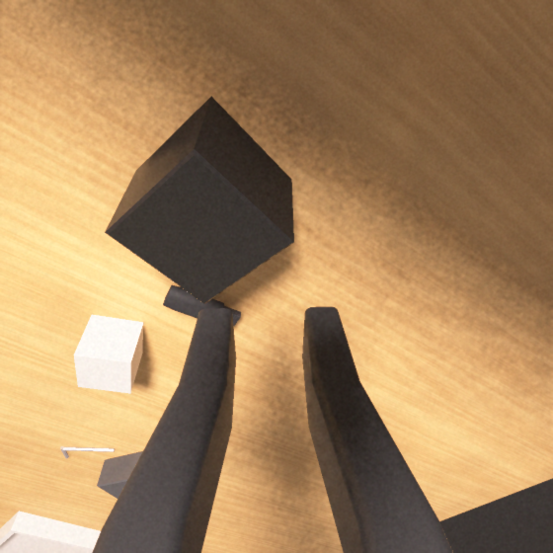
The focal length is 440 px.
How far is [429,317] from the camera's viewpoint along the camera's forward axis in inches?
10.95

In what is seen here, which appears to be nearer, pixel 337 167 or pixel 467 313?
pixel 337 167

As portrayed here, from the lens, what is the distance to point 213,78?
183 millimetres

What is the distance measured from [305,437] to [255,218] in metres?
0.269

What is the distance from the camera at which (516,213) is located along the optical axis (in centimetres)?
22.6

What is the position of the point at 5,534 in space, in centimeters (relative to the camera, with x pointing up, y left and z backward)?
(-28.5, 29.9, -48.6)

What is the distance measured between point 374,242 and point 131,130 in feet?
0.439

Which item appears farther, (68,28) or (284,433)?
(284,433)

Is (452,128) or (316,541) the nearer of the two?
(452,128)

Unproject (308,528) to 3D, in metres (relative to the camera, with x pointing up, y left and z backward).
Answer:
(-0.298, -0.038, -0.520)

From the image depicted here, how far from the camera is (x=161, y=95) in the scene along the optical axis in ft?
0.617

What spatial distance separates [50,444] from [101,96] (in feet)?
1.075

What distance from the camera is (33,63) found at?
0.180m

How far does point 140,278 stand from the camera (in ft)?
0.847

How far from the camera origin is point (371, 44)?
0.174m

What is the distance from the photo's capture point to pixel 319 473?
424 mm

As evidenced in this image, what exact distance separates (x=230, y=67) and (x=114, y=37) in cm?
4.6
